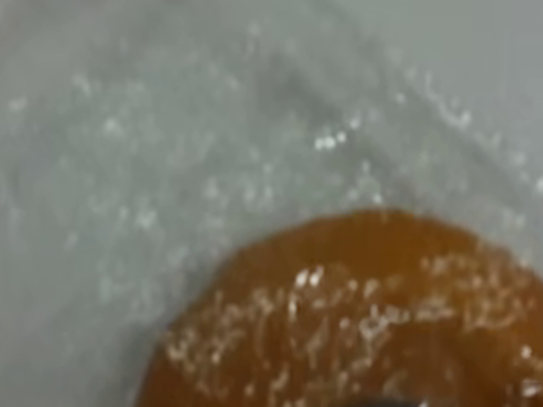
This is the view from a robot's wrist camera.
Prompt: What's the camera's distance to the surface at (85, 137)?
(A) 50.3 cm (B) 83.2 cm (C) 18.3 cm (D) 30.4 cm
Response: C

Prompt: Compare the surface at (203, 314) with the surface at (361, 6): which one is closer to the camera?
(A) the surface at (361, 6) (B) the surface at (203, 314)
Response: B

Prompt: Pick the nearer of the surface at (181, 387) and the surface at (149, 107).
(A) the surface at (181, 387) (B) the surface at (149, 107)
Response: A

Prompt: What's the distance from my viewpoint to the surface at (474, 194)?
(A) 18.0 cm (B) 8.9 cm
Response: A

Prompt: distance from camera to the surface at (173, 195)?
(A) 18.2 cm (B) 12.8 cm
Response: A

Prompt: Please compute the straight-line distance between the surface at (173, 195) and the surface at (361, 6).
(A) 4.3 cm (B) 2.0 cm
Response: A

